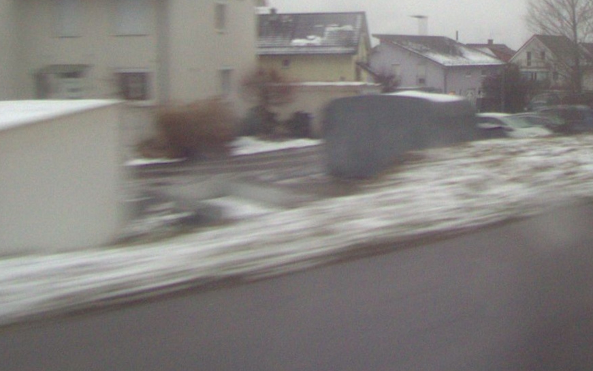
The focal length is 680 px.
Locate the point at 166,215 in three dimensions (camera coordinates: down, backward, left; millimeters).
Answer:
(574, -15128, 2771)

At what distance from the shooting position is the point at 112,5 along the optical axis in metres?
25.5

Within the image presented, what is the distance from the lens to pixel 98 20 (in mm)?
25746

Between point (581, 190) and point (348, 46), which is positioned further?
point (348, 46)

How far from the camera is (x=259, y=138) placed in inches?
1091

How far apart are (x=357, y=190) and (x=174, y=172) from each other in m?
12.8

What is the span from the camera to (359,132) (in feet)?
63.2

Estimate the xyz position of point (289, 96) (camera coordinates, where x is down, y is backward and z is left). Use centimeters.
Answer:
(-408, -3232, 35)

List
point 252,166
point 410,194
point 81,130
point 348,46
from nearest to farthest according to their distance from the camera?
1. point 410,194
2. point 81,130
3. point 252,166
4. point 348,46

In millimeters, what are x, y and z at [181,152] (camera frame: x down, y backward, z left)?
(-1150, -24406, 4023)

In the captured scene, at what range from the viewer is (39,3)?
26.2 metres

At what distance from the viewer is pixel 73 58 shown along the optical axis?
26260 mm

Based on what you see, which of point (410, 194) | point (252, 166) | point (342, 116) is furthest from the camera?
point (252, 166)

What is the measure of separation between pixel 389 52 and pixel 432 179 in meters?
58.7

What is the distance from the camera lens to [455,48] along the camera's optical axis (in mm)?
68760

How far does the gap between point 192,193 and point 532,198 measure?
760 cm

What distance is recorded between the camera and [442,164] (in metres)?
9.95

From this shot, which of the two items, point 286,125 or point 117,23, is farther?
point 286,125

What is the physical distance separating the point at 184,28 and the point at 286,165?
7809 mm

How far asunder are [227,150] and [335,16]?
98.3ft

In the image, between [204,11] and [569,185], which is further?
[204,11]

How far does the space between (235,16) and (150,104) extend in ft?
30.9

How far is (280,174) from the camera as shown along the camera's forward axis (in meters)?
20.2
